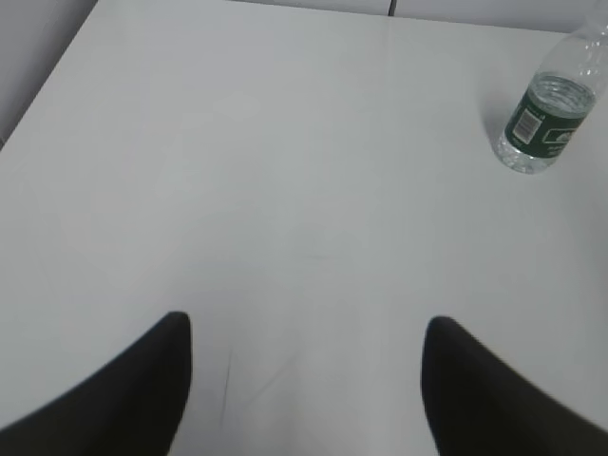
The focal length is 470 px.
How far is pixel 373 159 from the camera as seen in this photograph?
0.49m

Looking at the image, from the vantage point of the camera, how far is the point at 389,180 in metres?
0.47

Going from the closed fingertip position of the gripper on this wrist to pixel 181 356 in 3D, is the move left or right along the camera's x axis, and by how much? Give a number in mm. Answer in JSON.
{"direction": "left", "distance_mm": 31}

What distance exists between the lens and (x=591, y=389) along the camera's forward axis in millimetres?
343

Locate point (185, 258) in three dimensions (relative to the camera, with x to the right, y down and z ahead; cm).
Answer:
(-9.9, 3.9, 39.2)

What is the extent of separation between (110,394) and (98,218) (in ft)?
1.20

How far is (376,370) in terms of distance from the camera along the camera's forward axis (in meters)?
0.34

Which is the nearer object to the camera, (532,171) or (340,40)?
(532,171)

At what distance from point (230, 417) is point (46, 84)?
42.5 centimetres

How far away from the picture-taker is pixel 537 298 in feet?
1.28

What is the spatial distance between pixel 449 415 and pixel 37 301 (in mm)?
348

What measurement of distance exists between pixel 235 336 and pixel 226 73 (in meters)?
0.34

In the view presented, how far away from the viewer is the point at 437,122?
0.53 m

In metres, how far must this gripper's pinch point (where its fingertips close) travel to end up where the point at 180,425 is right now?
0.23

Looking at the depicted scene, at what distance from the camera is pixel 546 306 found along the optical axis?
38.6 centimetres

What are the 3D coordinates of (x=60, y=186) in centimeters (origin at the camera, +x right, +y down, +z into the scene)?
(-22.4, -2.3, 43.2)

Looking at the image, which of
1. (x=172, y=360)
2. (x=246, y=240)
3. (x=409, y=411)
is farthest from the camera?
(x=246, y=240)

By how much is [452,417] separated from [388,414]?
0.797ft

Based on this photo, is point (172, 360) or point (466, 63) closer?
point (172, 360)

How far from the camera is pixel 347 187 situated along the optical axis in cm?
45.7

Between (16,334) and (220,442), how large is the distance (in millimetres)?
169

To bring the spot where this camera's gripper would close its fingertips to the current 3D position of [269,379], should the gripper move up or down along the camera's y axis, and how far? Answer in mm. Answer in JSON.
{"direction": "down", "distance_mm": 83}

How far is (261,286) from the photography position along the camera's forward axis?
0.38 m

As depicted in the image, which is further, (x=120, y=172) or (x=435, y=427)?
(x=120, y=172)

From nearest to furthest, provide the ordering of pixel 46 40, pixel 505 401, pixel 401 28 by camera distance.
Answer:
pixel 505 401, pixel 46 40, pixel 401 28

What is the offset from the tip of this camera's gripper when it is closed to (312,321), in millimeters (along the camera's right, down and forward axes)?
(3, 50, 243)

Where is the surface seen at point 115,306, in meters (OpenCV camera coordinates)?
(-0.145, 0.072, 0.360)
